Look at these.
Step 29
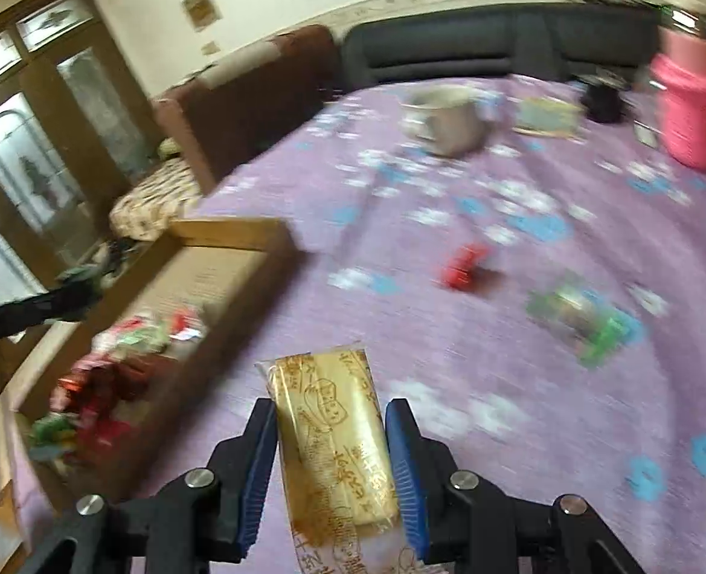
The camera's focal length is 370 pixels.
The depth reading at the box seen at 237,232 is 35.9 cm.
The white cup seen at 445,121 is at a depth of 35.2 cm.
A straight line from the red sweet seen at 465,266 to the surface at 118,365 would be 26.5 cm long.
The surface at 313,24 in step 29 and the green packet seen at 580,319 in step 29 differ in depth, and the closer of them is the green packet seen at 580,319 in step 29.
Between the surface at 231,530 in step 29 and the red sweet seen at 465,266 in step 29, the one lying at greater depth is the red sweet seen at 465,266 in step 29.
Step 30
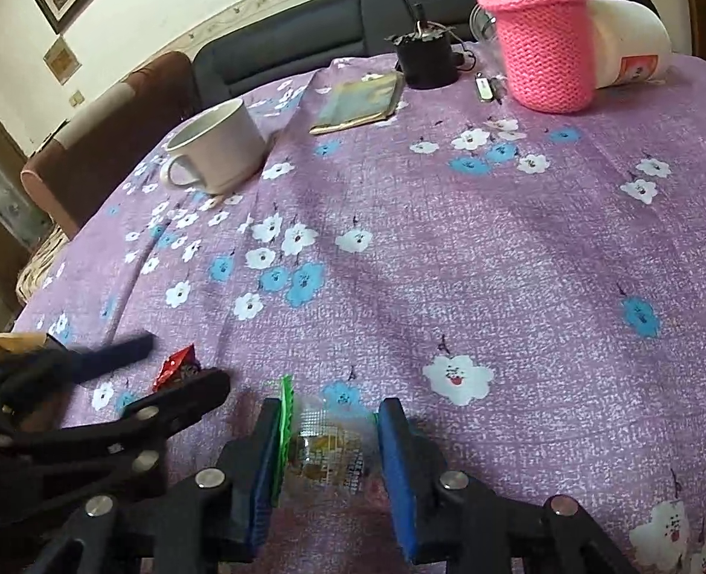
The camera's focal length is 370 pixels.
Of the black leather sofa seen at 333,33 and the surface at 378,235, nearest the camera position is the surface at 378,235.
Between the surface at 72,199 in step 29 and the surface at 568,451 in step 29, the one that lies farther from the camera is the surface at 72,199 in step 29.
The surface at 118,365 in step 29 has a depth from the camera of 24.3 cm.
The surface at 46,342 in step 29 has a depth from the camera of 215.3 cm.
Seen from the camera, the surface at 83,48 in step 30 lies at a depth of 142.1 cm.
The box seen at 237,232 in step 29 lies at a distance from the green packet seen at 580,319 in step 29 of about 31.1 cm.
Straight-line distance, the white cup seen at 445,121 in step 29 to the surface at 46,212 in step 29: 313.3 cm.
